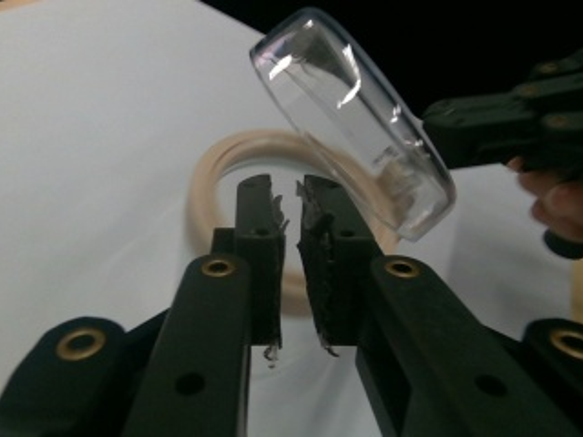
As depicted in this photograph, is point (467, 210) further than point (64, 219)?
Yes

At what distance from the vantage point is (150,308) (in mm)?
200

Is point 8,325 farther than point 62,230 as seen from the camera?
No

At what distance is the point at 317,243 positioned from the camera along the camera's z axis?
8.8 centimetres

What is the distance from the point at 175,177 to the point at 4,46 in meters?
0.190

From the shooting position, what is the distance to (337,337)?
0.084 metres

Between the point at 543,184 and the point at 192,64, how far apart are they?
28.7cm

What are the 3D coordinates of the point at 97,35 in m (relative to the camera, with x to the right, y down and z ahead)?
(-0.174, -0.165, 0.338)

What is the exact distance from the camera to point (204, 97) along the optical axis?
32.5 cm

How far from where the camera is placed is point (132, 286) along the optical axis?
0.671ft

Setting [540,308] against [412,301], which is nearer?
[412,301]

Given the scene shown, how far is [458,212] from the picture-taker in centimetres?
32.7

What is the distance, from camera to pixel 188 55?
0.357m

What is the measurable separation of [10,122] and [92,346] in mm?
264

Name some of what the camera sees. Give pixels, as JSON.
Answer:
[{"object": "lid", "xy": [347, 110]}, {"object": "collar", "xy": [212, 182]}]

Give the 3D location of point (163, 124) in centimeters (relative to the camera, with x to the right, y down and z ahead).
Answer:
(-9.7, -7.1, 29.0)

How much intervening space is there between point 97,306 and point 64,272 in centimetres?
2.7

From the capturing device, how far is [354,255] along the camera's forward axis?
0.274ft
